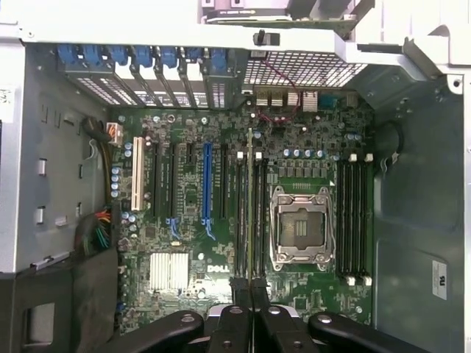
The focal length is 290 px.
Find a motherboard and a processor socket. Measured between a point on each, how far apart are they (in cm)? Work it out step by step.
Motherboard: at (283, 172), depth: about 35.2 cm
Processor socket: at (302, 229), depth: about 35.3 cm
Difference in the image plane: about 7.3 cm
Depth difference = 35.3 - 35.2 = 0.1 cm
Distance = sqrt(difference in the image plane^2 + depth difference^2) = sqrt(7.3^2 + 0.1^2) = 7.3 cm
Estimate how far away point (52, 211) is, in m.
0.245
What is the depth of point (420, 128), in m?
0.273
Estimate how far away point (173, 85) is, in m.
0.277
